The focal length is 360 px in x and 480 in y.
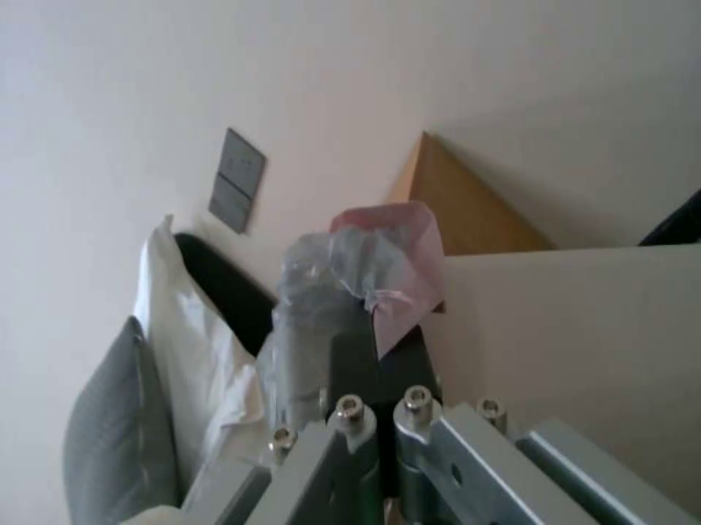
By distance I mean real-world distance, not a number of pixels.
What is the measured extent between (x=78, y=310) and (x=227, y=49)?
93.5 cm

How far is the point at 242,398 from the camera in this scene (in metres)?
0.683

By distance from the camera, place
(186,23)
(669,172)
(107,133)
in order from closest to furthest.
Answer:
1. (669,172)
2. (186,23)
3. (107,133)

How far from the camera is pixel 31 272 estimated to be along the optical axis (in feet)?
3.677

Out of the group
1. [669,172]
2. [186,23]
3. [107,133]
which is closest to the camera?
[669,172]

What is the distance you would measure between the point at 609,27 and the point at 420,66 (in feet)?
0.843

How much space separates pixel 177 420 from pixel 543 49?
0.837m

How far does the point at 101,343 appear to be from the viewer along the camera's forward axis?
1.195 meters

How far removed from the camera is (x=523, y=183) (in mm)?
595

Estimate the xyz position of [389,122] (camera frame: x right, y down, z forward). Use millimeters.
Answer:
(68, -186, 616)

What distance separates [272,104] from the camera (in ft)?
2.181

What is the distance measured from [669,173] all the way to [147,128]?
3.175 feet

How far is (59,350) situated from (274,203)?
1113mm

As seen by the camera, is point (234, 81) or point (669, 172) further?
point (234, 81)

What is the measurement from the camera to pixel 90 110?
0.787 m

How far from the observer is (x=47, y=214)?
3.212 ft

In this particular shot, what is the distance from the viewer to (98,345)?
1.211 m

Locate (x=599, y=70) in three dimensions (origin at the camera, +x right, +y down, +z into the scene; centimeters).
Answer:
(35.8, -20.9, 49.9)

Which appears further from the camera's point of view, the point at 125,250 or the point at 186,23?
the point at 125,250

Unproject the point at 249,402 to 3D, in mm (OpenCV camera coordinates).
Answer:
(-196, 201, 684)

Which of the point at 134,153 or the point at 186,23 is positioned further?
the point at 134,153

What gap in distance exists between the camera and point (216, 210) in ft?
2.651

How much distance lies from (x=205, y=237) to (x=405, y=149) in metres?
0.515
